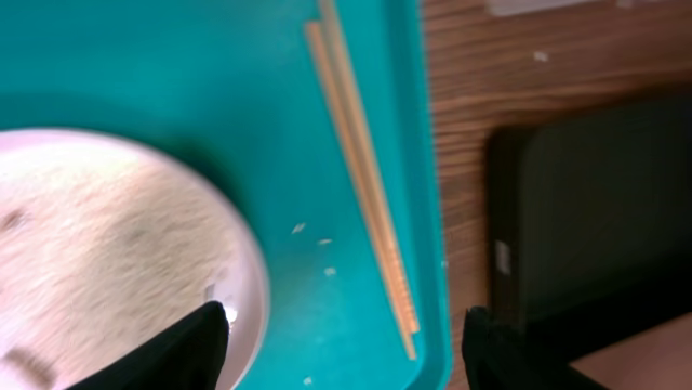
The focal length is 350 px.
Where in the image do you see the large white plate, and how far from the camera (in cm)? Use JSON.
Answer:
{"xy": [97, 249], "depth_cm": 18.4}

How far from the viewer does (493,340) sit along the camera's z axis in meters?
0.077

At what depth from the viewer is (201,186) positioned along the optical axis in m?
0.185

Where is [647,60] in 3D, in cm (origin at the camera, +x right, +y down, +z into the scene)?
(23.0, -10.4, 26.7)

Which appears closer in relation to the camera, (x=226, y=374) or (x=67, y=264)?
(x=67, y=264)

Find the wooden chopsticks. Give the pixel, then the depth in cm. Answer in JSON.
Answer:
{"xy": [362, 172], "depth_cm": 22.2}

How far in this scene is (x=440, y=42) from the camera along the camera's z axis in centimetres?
21.8

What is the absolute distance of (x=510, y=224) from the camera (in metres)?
0.232

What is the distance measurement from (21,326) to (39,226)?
57 millimetres

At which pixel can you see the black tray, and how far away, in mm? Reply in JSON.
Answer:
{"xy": [585, 206], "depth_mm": 283}

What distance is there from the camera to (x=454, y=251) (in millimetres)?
261

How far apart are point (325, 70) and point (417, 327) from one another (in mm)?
193

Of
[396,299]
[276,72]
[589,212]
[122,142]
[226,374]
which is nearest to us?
[122,142]

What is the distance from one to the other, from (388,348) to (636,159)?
9.96 inches

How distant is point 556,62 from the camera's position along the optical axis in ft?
0.805

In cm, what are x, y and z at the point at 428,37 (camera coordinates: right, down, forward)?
(5.0, -9.8, 21.5)

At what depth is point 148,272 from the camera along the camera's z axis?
19.4 cm

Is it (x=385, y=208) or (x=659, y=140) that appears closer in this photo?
(x=385, y=208)

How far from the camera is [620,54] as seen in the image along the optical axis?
0.259 m

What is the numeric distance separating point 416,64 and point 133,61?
0.150 meters
